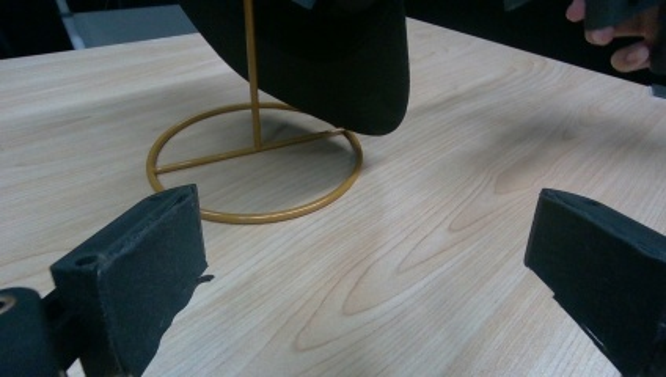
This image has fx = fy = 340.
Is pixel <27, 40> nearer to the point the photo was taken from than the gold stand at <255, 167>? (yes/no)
No
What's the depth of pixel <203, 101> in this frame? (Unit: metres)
~0.333 metres
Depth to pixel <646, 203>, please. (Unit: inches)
~9.6 inches
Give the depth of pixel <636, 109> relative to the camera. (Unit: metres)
~0.377 metres
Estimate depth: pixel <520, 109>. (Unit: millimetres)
~359 millimetres
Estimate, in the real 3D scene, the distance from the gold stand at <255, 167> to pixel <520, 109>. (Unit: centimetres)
~28.6 centimetres
